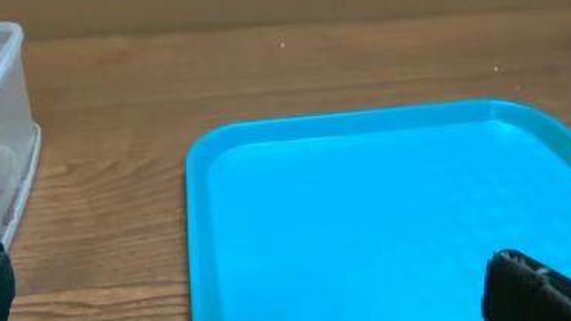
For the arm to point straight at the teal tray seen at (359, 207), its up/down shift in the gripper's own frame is 148 millimeters down.
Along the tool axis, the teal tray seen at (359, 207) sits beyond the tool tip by 202 millimeters.
